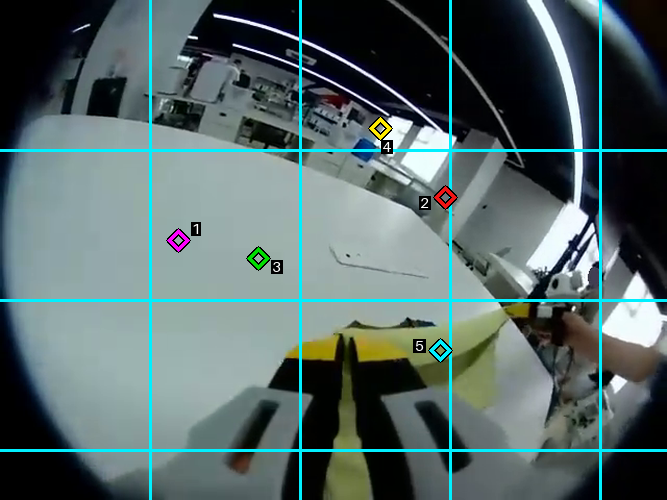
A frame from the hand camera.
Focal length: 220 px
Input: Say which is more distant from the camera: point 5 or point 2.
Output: Point 2 is the farther one.
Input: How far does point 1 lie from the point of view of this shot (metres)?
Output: 0.25 m.
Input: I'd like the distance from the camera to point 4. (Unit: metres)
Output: That's 6.38 m.
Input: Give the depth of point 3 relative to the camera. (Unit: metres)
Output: 0.31 m, roughly.
